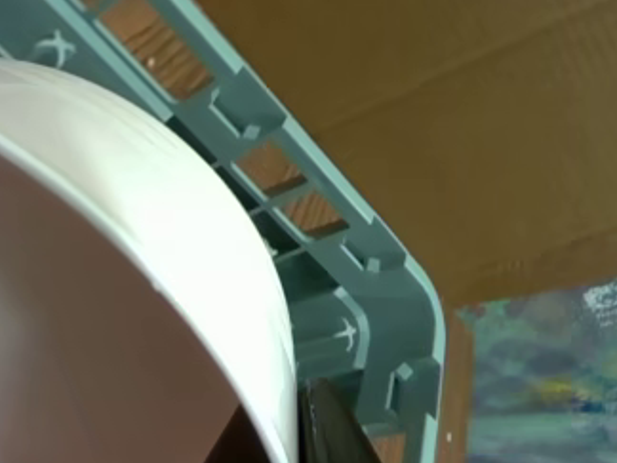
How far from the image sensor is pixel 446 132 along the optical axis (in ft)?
1.398

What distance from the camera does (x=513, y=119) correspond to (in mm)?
406

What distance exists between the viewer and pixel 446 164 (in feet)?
1.461

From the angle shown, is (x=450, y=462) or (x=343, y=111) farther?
(x=450, y=462)

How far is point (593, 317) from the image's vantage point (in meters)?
0.524

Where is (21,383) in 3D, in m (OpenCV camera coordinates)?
(-0.066, 0.035, 0.143)

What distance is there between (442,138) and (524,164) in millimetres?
59

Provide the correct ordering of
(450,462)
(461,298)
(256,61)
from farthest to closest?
(461,298)
(450,462)
(256,61)

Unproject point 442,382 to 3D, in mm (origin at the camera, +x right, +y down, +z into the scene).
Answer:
(62, 70, 296)

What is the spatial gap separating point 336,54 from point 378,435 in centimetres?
24.2

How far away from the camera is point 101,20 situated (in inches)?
9.41

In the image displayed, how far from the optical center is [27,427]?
5.65 inches

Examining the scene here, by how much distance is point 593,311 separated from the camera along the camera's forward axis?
0.521 metres

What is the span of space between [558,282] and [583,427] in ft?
0.703

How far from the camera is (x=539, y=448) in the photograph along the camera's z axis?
0.670 m

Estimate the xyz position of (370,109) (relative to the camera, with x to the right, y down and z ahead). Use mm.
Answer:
(43, -86, 429)

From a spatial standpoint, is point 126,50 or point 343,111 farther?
point 343,111

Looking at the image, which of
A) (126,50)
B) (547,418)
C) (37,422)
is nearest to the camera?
(37,422)

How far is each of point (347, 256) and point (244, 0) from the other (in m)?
0.195

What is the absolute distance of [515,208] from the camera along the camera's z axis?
18.01 inches

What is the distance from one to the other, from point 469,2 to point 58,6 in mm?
236

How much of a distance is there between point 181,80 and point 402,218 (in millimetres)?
273

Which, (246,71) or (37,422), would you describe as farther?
(246,71)
